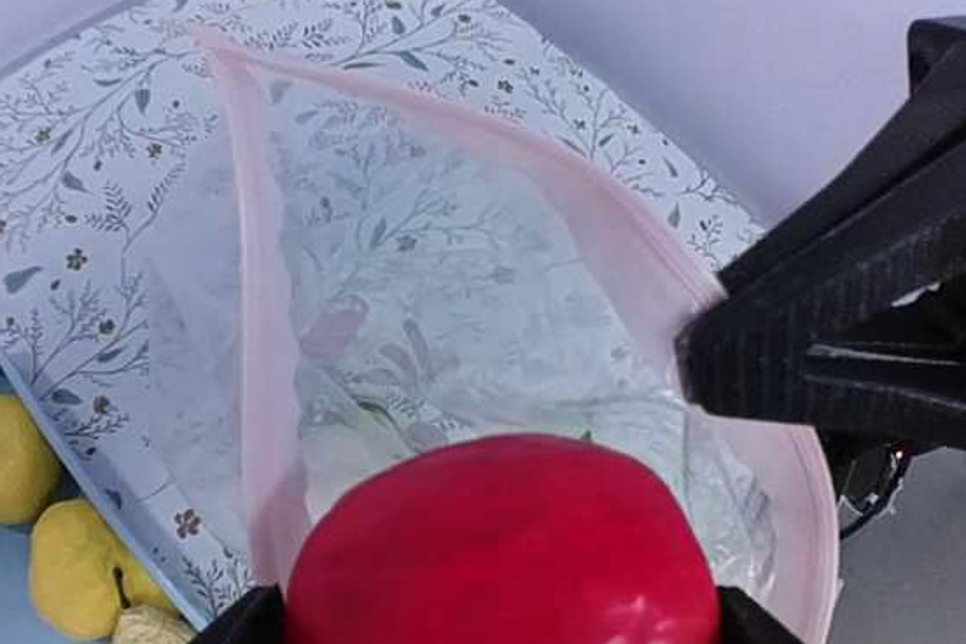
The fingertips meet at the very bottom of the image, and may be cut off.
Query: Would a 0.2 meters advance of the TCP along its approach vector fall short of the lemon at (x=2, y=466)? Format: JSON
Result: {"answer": false}
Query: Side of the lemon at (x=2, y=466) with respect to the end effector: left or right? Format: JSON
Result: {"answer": "left"}
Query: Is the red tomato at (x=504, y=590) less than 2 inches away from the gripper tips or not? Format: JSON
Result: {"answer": true}
